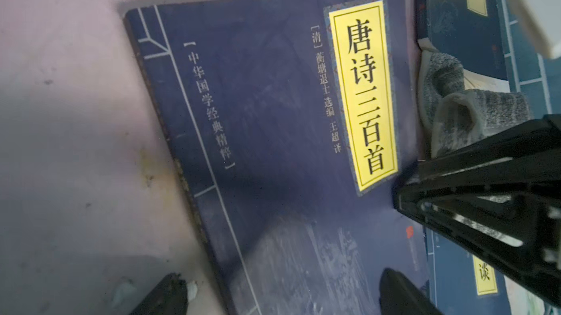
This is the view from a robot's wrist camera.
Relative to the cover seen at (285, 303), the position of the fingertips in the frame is higher.
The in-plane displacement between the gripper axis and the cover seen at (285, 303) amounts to 0 cm to the right and 3 cm down.
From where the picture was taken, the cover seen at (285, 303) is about 12 cm away.
